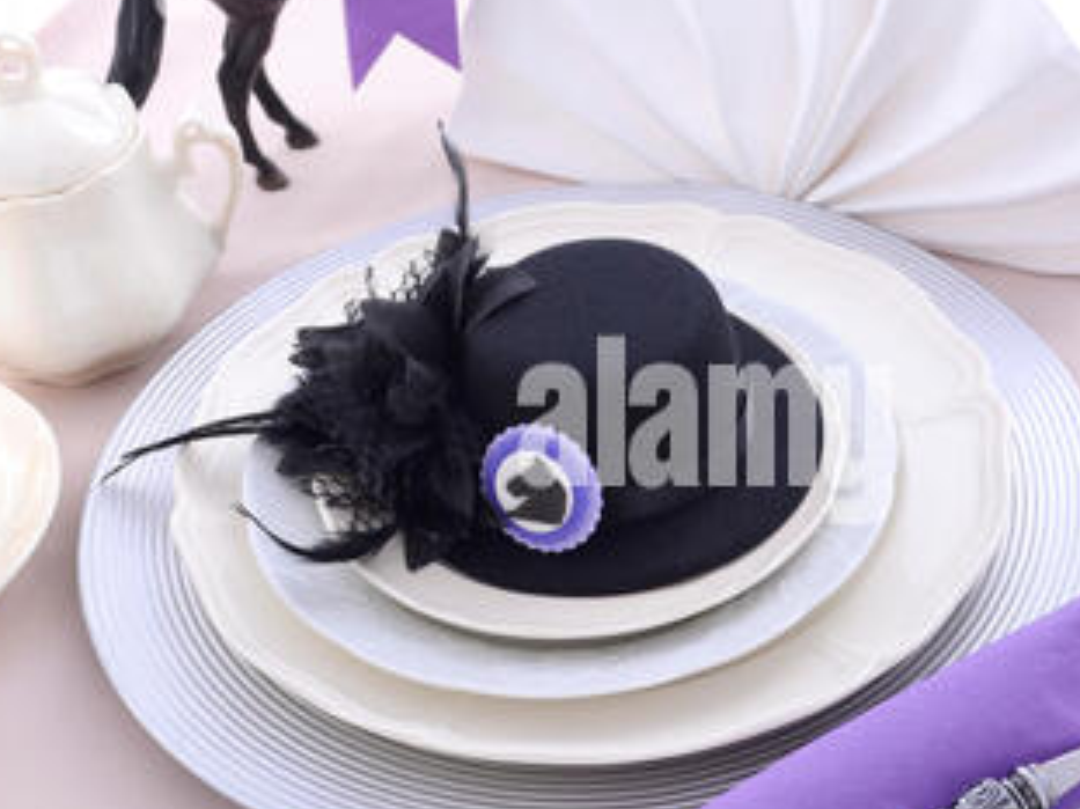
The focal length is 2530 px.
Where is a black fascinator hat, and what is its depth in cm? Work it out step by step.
Pixel: (546, 421)
Edge pixels: (137, 449), (817, 428)
Size in the image = sqrt((817 - 137)**2 + (449 - 428)**2) = 680 px
Actual size ~ 20.9 cm
Distance = focal length * actual size / size in the image = 2530 * 20.9 / 680 = 77.8 cm
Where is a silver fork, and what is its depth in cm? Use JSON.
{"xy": [1008, 803], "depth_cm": 69.3}
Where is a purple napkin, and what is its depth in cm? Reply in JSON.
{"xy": [921, 779], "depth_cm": 70.1}
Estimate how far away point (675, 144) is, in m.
0.981
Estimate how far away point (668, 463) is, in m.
0.778
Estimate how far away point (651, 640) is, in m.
0.757
